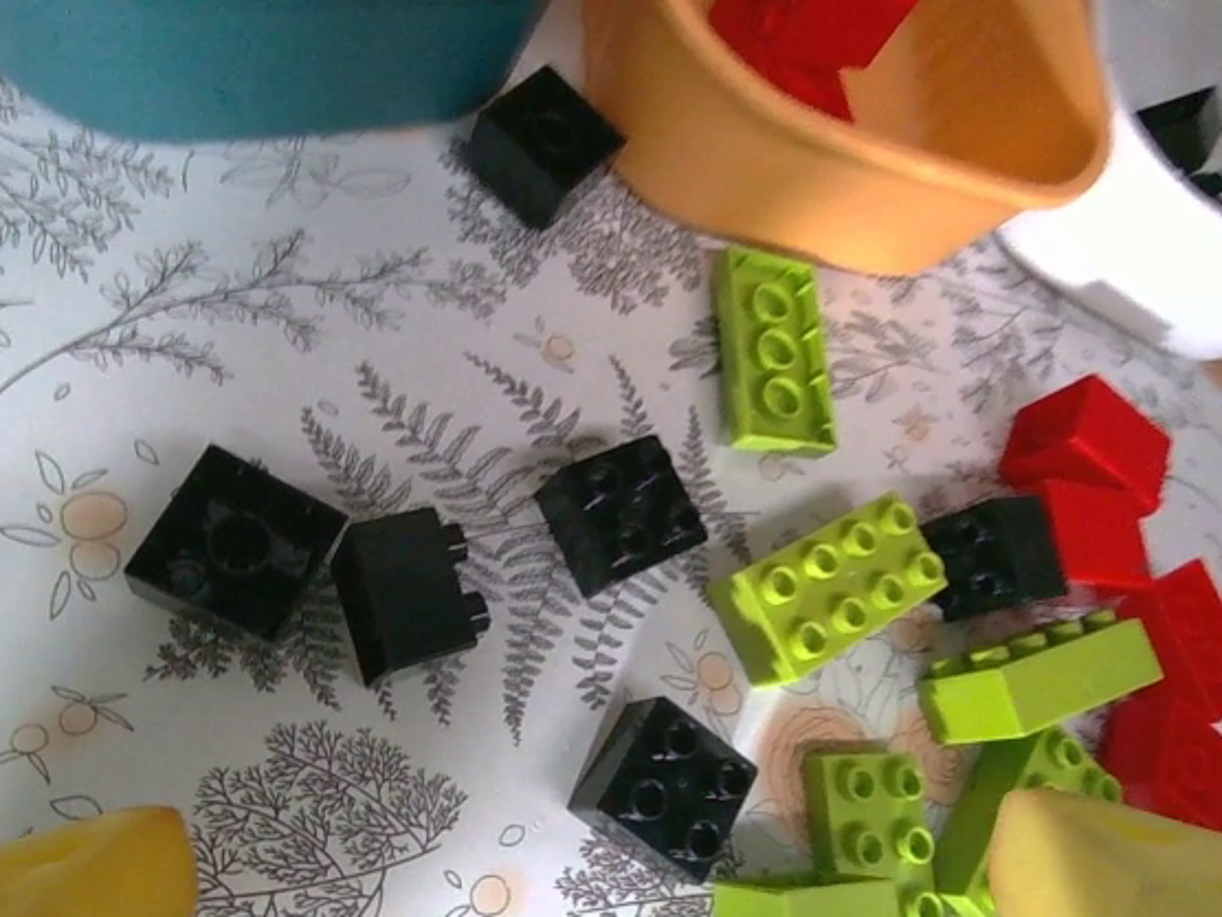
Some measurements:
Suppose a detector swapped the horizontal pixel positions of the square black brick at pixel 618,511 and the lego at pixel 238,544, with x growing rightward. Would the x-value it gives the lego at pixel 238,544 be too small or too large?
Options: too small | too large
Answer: too large
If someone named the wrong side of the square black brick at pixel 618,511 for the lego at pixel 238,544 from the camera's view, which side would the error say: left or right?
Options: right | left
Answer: right
